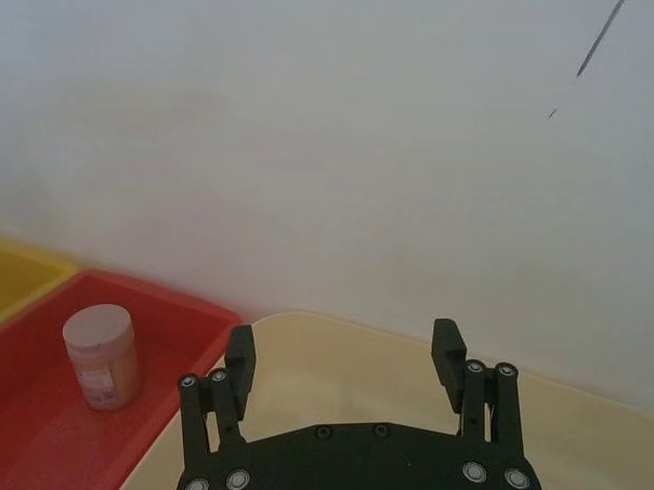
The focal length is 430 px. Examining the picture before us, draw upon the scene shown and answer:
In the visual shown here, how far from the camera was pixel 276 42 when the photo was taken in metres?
0.29

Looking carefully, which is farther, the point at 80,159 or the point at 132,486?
the point at 80,159

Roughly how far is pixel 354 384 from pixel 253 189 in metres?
0.20

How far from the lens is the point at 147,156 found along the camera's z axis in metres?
0.37

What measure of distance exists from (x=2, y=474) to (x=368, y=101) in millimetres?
380

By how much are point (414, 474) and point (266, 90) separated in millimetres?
276

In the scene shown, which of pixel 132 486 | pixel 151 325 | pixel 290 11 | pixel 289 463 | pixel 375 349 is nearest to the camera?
pixel 289 463

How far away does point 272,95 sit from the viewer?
0.31m

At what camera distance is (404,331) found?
0.38 metres

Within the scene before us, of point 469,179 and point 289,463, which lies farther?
point 469,179

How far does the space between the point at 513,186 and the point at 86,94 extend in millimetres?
351

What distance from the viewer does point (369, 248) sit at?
0.35m

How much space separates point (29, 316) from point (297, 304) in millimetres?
231

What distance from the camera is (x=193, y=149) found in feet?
1.16

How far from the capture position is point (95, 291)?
41.9cm

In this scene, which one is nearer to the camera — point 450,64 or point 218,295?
point 450,64

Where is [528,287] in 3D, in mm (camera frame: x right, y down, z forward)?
(153, 32, 320)

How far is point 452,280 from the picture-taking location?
338mm

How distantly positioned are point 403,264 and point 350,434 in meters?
0.24

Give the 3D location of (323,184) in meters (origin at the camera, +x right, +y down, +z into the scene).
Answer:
(-0.003, -0.047, 0.333)

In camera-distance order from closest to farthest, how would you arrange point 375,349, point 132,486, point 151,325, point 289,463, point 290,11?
point 289,463
point 132,486
point 290,11
point 375,349
point 151,325

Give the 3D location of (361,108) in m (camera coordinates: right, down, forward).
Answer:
(0.024, -0.095, 0.295)

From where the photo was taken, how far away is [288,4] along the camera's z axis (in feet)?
0.91
